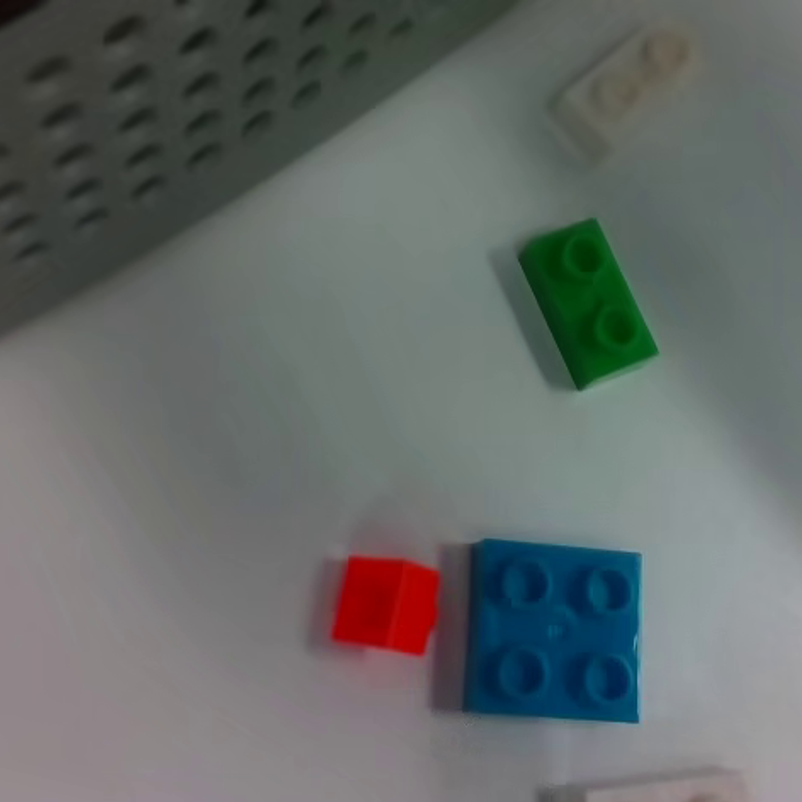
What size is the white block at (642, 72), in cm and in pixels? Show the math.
Actual size ≈ 3.2 cm
Edges: (570, 137), (686, 33)
Size in pixels = sqrt((686 - 570)^2 + (137 - 33)^2) = 156 px
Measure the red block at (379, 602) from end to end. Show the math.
Actual size ≈ 1.8 cm
Edges: (340, 595), (435, 612)
Size in pixels = sqrt((435 - 340)^2 + (612 - 595)^2) = 97 px
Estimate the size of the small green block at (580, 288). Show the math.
Actual size ≈ 3.1 cm
Edges: (554, 232), (618, 370)
Size in pixels = sqrt((618 - 554)^2 + (370 - 232)^2) = 152 px
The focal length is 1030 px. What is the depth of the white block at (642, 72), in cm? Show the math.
Depth = focal length * actual size / size in pixels = 1030 * 3.2 / 156 = 21.1 cm
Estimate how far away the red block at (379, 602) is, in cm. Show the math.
Depth = focal length * actual size / size in pixels = 1030 * 1.8 / 97 = 19.1 cm
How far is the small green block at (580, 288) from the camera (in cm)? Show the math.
Depth = focal length * actual size / size in pixels = 1030 * 3.1 / 152 = 21.0 cm
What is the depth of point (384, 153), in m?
0.213
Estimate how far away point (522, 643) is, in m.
0.187
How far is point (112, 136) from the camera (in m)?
0.140
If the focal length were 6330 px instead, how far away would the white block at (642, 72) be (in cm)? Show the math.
Depth = focal length * actual size / size in pixels = 6330 * 3.2 / 156 = 129.8 cm
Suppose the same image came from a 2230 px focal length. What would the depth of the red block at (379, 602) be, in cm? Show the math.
Depth = focal length * actual size / size in pixels = 2230 * 1.8 / 97 = 41.4 cm
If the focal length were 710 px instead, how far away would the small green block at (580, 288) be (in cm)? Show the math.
Depth = focal length * actual size / size in pixels = 710 * 3.1 / 152 = 14.5 cm
